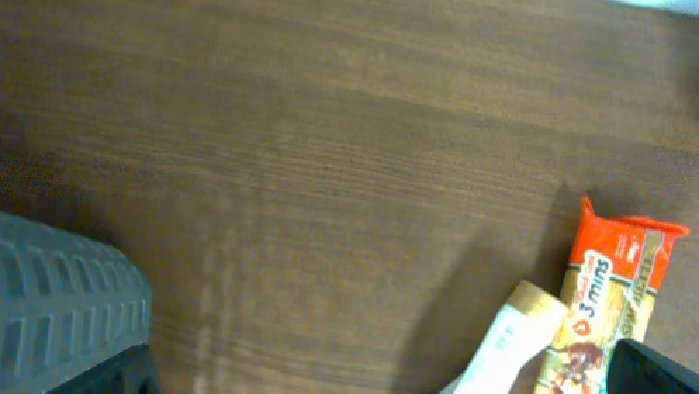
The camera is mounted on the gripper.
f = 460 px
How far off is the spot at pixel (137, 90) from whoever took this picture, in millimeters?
approximately 448mm
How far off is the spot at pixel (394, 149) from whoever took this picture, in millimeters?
approximately 438mm
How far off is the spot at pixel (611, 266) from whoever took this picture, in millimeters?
approximately 380mm
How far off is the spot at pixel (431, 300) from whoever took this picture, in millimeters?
approximately 416mm
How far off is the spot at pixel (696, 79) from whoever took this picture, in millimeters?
approximately 448mm
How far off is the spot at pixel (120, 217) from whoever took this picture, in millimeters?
approximately 429mm
